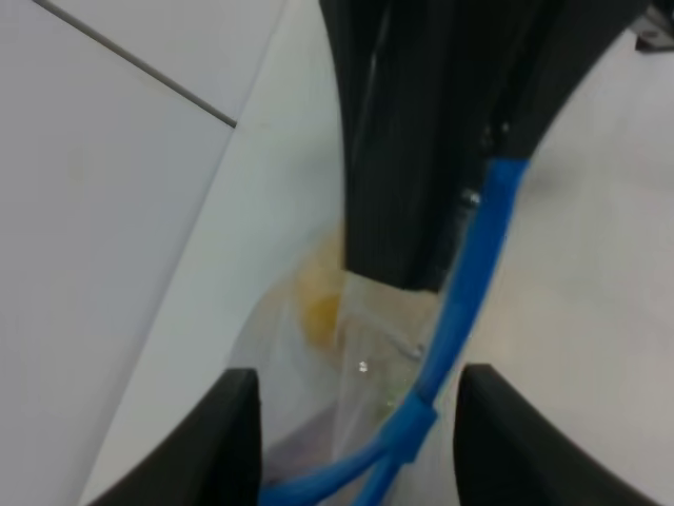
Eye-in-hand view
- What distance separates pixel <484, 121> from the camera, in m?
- Approximately 0.102 m.
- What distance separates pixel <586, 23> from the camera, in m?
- Approximately 0.105 m.
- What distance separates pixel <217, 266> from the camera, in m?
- Approximately 0.522 m.
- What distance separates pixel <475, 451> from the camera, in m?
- Approximately 0.123 m.
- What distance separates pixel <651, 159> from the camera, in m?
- Approximately 0.269 m.
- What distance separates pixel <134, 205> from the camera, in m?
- Approximately 0.542 m.
